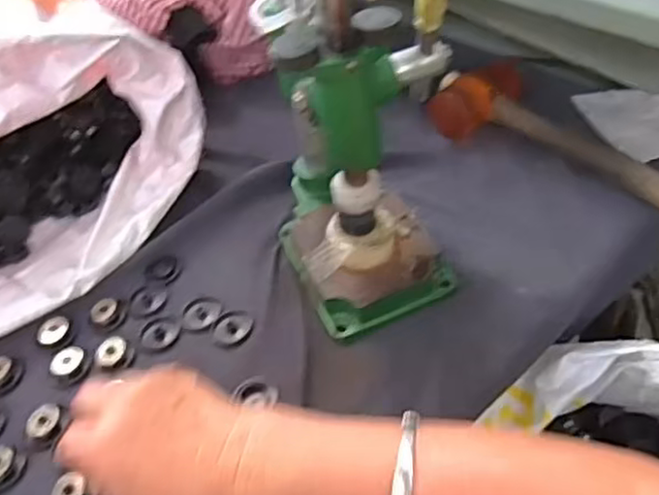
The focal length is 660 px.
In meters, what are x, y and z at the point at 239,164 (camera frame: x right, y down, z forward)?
(-0.096, -0.092, 0.716)

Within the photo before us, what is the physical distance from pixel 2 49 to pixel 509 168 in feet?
1.580

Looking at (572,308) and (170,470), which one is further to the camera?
(572,308)

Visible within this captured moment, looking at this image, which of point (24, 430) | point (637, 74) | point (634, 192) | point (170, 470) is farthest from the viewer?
point (637, 74)

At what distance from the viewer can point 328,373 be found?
1.747 feet

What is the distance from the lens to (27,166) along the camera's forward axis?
28.42 inches

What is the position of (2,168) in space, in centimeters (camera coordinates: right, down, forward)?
(-34.6, -8.7, 71.2)

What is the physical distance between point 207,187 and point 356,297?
22.6 centimetres

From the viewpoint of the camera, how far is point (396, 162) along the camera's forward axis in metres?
0.703

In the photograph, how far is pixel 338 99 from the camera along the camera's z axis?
0.476 meters

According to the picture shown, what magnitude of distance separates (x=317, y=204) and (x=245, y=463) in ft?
0.984

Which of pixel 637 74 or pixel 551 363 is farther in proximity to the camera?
pixel 637 74

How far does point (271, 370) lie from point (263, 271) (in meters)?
0.109

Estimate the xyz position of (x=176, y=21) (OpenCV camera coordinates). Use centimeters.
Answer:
(-17.7, -26.5, 75.5)

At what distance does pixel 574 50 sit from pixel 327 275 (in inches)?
15.82

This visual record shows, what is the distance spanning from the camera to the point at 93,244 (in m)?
0.621

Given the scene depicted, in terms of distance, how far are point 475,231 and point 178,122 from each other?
0.307 m

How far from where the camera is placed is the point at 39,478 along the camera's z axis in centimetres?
51.3

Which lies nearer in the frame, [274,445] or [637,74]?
[274,445]

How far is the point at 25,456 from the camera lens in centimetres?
52.0

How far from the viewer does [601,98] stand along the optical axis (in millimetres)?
725

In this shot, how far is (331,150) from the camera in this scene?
500mm

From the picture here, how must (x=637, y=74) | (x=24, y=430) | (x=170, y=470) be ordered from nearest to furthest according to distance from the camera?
1. (x=170, y=470)
2. (x=24, y=430)
3. (x=637, y=74)
